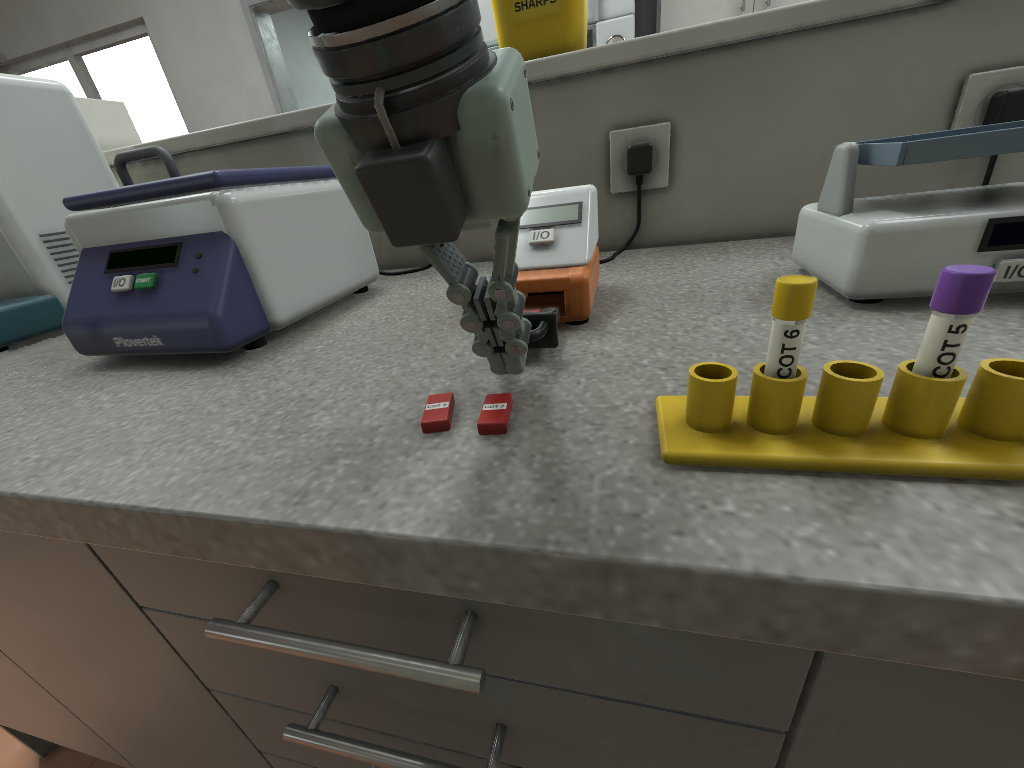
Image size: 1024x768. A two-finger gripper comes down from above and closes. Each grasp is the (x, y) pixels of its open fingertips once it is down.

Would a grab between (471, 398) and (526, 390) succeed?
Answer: No

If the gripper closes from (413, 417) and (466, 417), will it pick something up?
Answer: Yes

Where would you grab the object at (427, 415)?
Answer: [[411, 418], [468, 411]]

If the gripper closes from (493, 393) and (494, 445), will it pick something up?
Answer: Yes

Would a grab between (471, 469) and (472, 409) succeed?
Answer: No

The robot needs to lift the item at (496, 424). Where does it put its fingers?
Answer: [[465, 419], [527, 414]]

